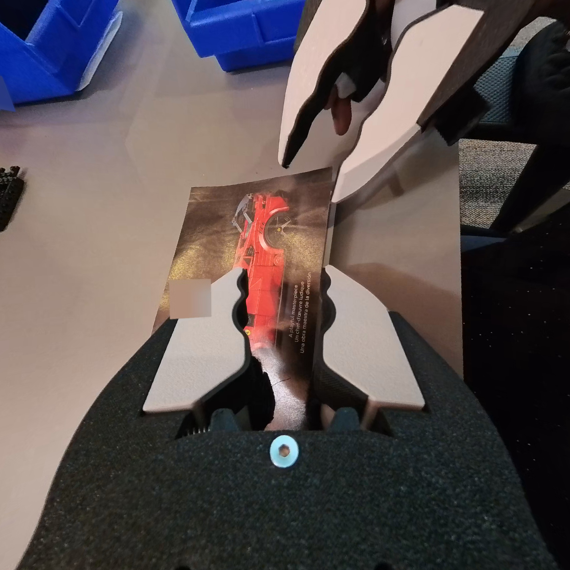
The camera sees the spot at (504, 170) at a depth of 0.87 m.
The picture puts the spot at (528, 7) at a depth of 0.09 m.
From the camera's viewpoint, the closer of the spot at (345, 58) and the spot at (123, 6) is the spot at (345, 58).
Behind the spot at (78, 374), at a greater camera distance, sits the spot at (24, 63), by 0.06 m.
